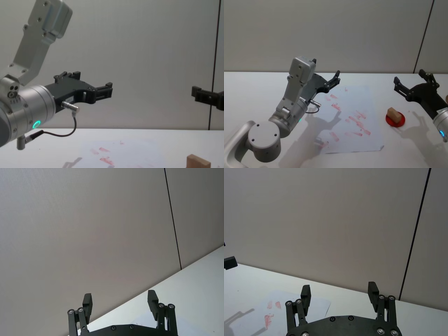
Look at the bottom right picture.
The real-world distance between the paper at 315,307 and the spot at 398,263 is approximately 11.1 inches.
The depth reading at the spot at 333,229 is 17.8 inches.
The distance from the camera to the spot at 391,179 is 14.5 inches.
